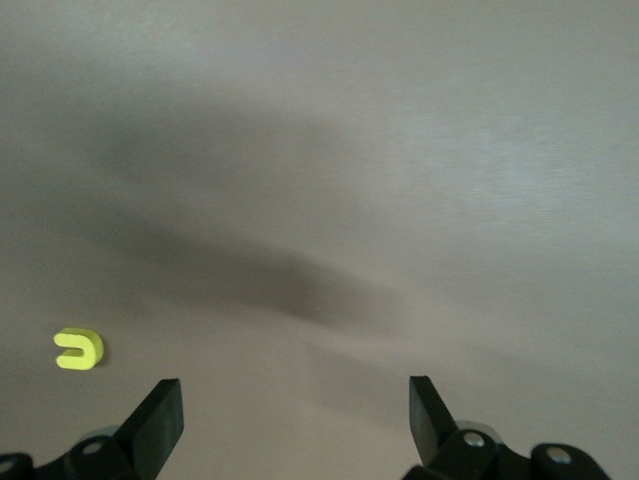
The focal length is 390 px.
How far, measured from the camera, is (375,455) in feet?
0.794

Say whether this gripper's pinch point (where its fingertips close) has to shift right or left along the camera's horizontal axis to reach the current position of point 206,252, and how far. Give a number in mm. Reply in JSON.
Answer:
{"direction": "left", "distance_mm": 53}

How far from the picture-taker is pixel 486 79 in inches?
7.42

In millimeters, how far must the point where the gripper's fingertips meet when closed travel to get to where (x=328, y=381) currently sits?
72

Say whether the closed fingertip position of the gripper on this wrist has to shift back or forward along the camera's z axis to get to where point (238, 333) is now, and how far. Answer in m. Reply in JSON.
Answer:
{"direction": "forward", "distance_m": 0.061}

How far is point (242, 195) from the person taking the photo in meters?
0.205

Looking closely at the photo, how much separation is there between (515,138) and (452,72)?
4.6cm

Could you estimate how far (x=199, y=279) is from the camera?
21.7cm

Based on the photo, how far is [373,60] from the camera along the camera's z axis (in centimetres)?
18.8

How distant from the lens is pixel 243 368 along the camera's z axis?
230 mm

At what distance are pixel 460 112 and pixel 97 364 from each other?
252 mm

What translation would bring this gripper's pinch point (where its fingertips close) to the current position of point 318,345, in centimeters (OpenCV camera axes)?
(0.9, 0.1, 6.1)

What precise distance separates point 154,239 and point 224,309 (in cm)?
5.5

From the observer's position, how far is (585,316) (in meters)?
0.216

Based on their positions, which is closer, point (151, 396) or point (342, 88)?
point (151, 396)

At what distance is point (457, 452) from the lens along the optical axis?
98 mm

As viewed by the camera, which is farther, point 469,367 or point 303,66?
point 469,367

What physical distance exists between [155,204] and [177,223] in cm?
1.5

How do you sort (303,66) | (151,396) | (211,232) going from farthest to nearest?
1. (211,232)
2. (303,66)
3. (151,396)

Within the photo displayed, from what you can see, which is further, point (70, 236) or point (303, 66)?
point (70, 236)

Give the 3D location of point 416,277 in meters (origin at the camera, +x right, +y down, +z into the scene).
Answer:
(0.052, 0.020, 0.213)

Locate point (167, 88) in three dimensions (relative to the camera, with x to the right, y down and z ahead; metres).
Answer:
(-0.078, -0.077, 0.194)

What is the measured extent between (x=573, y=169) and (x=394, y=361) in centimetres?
14.1

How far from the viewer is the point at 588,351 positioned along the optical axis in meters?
0.221

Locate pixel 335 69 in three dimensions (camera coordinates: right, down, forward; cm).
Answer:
(0.7, -8.5, 18.9)

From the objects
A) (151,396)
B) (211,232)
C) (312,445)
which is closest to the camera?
(151,396)

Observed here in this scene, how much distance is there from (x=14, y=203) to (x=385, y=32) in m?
0.217
